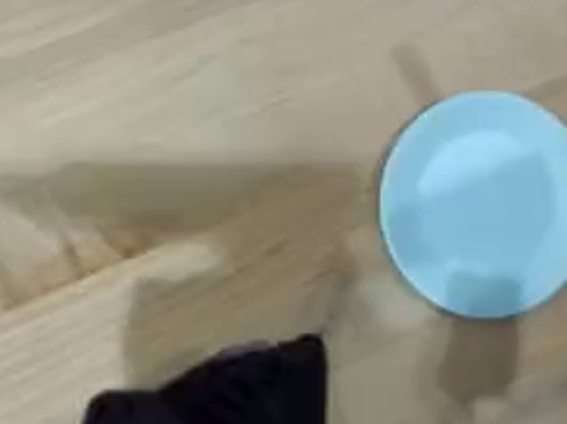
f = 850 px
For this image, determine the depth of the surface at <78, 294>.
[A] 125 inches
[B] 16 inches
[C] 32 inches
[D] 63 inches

B

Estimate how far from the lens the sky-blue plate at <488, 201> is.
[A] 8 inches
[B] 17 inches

B

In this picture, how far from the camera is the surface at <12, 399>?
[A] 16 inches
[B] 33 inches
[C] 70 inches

A

